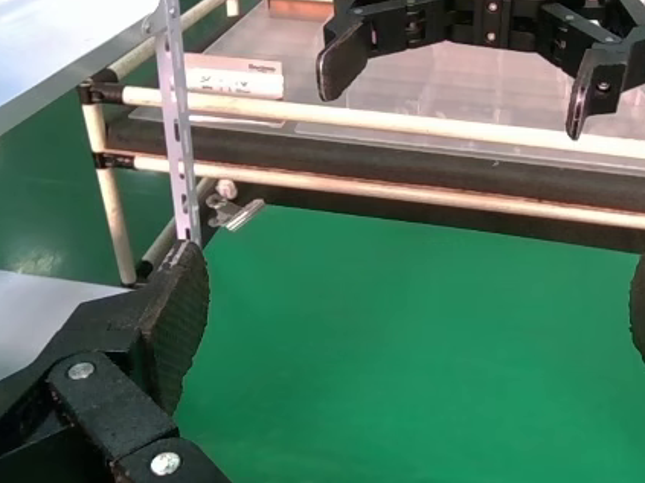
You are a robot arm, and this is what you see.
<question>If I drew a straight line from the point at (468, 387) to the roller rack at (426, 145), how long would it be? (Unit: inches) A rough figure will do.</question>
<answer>20 in</answer>
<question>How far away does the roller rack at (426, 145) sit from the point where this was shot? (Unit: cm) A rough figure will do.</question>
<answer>101 cm</answer>
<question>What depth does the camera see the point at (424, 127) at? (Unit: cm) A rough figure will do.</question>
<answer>94 cm</answer>
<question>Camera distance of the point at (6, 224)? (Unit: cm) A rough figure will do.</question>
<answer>221 cm</answer>
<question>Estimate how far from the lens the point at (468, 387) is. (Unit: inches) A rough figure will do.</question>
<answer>24 in</answer>
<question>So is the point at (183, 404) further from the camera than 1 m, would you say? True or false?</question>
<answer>False</answer>
